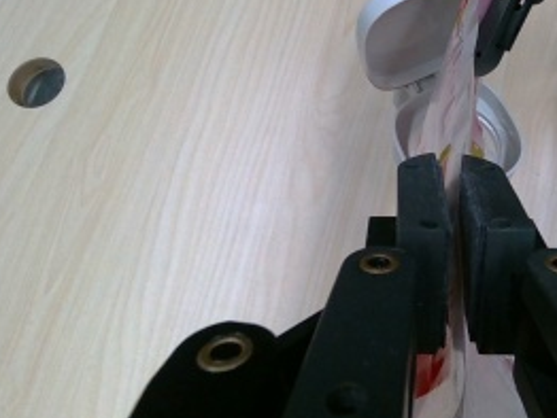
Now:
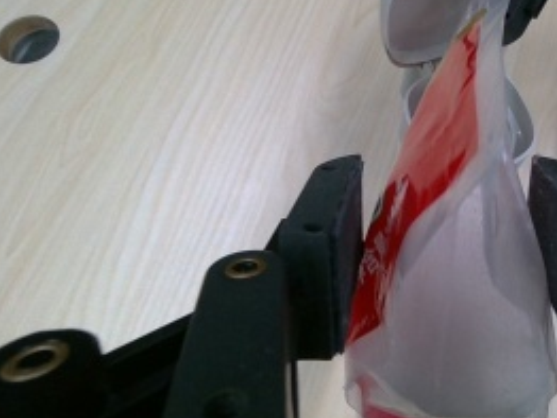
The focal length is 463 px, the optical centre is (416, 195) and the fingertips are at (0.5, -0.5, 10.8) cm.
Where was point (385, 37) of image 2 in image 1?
[366, 68]
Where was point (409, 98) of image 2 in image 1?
[396, 122]
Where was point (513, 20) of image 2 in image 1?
[485, 56]
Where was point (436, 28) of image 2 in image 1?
[422, 45]
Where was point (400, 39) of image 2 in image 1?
[383, 65]
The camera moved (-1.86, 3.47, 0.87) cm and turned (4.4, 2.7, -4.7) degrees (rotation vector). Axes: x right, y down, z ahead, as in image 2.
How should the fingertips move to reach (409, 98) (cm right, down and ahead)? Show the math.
Match in image 1: (396, 122)
Lens distortion: small
With the camera's turn undone = (396, 122) rotated by (-4.4, -2.7, 4.7) degrees = (379, 156)
Shift in y = 156 - 98 = 58 px
Pixels from centre = 156 - 195 = -39 px
Depth = (focal length · move down - pixels from centre · move ahead) / shift = (463 · 3.47 - (-39) · 0.87) / 58 = (1606.61 - (-33.93)) / 58 = 1640.54 / 58 = 28.3 cm
Right of the camera = (x - centre x) · depth / focal length = (409 - 416) · 28.3 / 463 = -0.4 cm
Down from the camera = (y - centre y) · depth / focal length = (98 - 195) · 28.3 / 463 = -5.9 cm
From the fingertips = (right, down, depth) - fingertips = (-0.4, -5.9, 28.3) - (0.5, -0.5, 10.8) = (-0.9, -5.4, 17.5) cm
Between the fingers? no
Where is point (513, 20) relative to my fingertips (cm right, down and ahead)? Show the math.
Match in image 1: (485, 56)
Lens distortion: small
With the camera's turn undone = (485, 56) rotated by (-4.4, -2.7, 4.7) degrees = (471, 100)
Shift in y = 100 - 20 = 80 px
Pixels from centre = 100 - 195 = -95 px
Depth = (focal length · move down - pixels from centre · move ahead) / shift = (463 · 3.47 - (-95) · 0.87) / 80 = (1606.61 - (-82.65)) / 80 = 1689.26 / 80 = 21.1 cm
Right of the camera = (x - centre x) · depth / focal length = (513 - 416) · 21.1 / 463 = 4.4 cm
Down from the camera = (y - centre y) · depth / focal length = (20 - 195) · 21.1 / 463 = -8.0 cm
From the fingertips = (right, down, depth) - fingertips = (4.4, -8.0, 21.1) - (0.5, -0.5, 10.8) = (3.9, -7.5, 10.3) cm
Between the fingers? no
